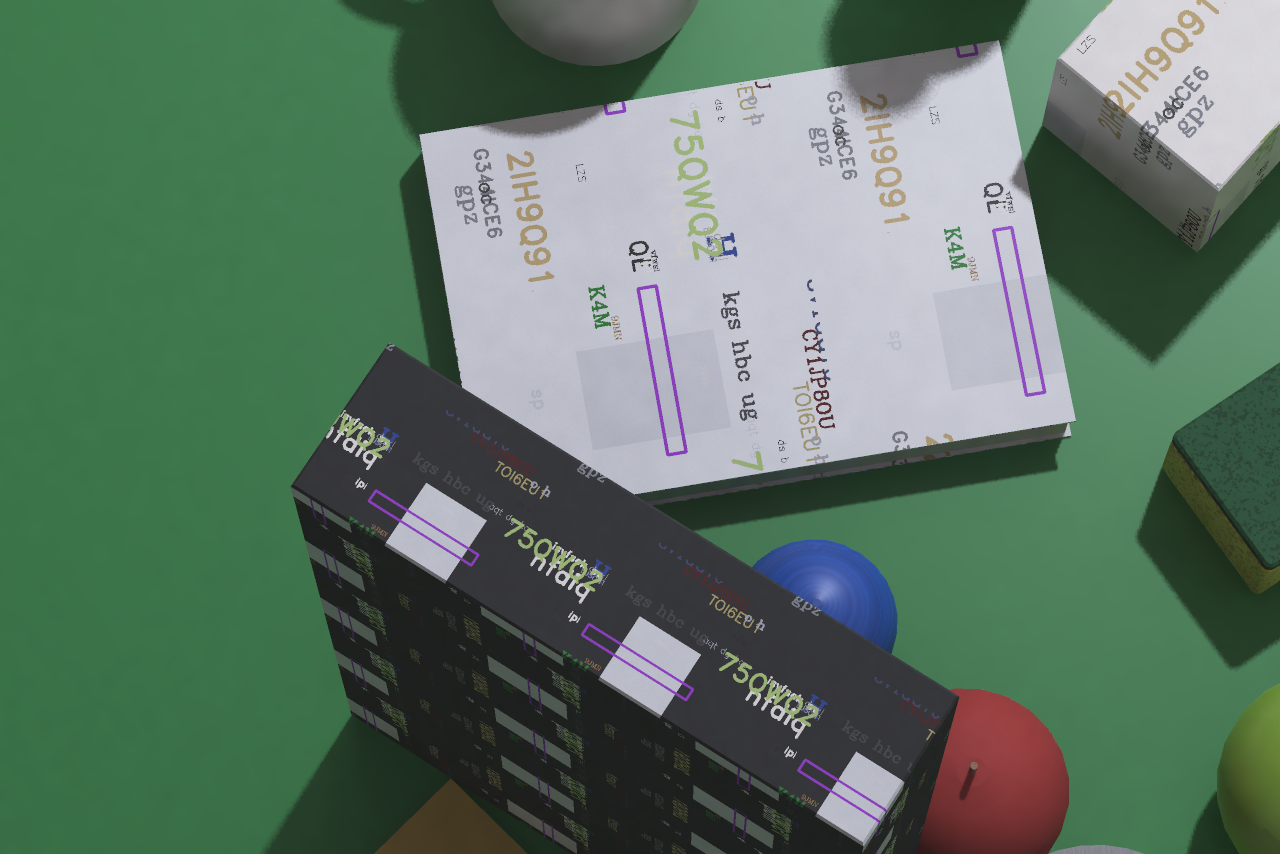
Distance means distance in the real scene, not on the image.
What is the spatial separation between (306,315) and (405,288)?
36mm

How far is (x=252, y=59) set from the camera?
1.807 meters

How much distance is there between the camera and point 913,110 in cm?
178.1

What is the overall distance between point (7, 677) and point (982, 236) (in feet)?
1.219

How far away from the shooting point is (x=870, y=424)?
1.750 m

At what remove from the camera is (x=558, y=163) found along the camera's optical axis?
1776 mm

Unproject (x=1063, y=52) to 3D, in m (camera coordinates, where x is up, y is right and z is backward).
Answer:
(0.128, 0.145, -1.734)

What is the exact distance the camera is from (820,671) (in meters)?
1.431

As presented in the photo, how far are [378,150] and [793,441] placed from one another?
0.185 m

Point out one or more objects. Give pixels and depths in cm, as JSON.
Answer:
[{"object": "book", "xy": [757, 276], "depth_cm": 176.5}]

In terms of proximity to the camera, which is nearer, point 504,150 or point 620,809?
point 620,809

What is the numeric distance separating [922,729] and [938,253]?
1.218 feet

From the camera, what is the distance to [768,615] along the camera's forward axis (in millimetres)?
1435

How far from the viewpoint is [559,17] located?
5.785 ft

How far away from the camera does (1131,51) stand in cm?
173.3

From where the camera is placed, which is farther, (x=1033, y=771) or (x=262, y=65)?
(x=262, y=65)

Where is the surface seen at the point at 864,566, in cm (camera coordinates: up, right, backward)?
(-4.7, 7.6, -171.1)

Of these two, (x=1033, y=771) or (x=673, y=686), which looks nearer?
(x=673, y=686)
